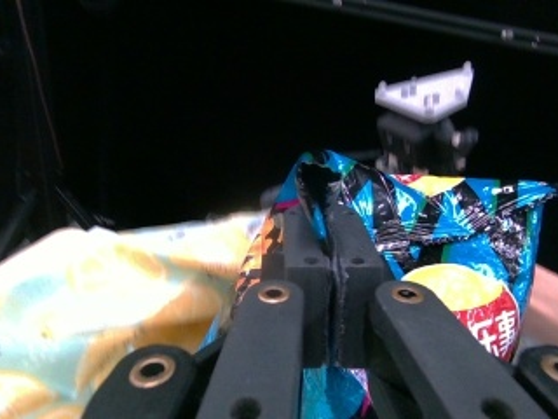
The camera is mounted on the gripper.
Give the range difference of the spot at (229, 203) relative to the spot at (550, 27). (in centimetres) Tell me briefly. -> 46.0cm more distance.
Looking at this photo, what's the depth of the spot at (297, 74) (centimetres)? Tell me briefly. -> It's roughly 110.9cm from the lens.
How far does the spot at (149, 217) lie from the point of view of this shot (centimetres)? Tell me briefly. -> 150.2cm or so.
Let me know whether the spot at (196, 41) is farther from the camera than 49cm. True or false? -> True.
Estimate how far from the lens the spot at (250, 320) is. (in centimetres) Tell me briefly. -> Estimated at 6.5cm.
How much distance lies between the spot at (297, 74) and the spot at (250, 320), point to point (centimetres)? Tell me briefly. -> Estimated: 112.6cm.
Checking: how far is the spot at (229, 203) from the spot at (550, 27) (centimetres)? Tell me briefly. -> My estimate is 106.5cm.
